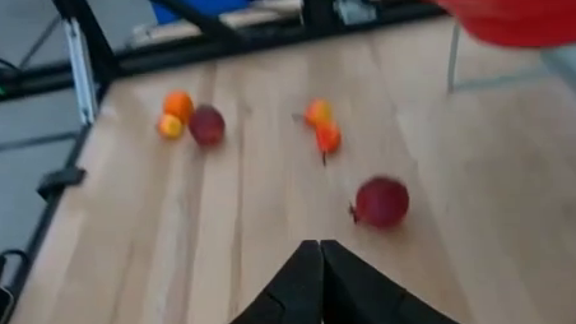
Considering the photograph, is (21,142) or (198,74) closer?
(198,74)

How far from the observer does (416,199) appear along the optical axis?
16.33 inches

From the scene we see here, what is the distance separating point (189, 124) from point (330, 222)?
0.227 m

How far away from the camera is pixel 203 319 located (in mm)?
359

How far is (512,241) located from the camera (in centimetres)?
36.3

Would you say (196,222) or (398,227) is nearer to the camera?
(398,227)

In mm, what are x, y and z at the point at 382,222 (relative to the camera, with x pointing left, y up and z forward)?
(-88, -56, 381)

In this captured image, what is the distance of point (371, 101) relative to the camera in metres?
0.540

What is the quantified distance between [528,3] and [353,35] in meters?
0.502

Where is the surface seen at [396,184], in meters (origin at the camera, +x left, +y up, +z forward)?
(-0.099, -0.021, 0.376)

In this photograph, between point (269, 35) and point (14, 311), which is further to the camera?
point (269, 35)

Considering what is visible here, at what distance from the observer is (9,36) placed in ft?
8.944

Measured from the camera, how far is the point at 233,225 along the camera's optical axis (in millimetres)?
431

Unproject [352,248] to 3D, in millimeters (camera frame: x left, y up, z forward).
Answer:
(-61, -82, 387)

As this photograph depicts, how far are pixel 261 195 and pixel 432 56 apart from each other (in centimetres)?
32.5

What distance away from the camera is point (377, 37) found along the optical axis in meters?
0.651

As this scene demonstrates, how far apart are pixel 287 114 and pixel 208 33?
22.6 cm

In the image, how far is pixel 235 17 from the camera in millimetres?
771

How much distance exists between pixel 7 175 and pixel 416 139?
2.251 meters

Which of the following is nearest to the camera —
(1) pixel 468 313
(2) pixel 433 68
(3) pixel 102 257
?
(1) pixel 468 313

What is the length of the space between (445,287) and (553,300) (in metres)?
0.080

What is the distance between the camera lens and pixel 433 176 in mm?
432

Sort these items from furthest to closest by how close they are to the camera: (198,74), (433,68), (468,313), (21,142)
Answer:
(21,142) > (198,74) > (433,68) > (468,313)
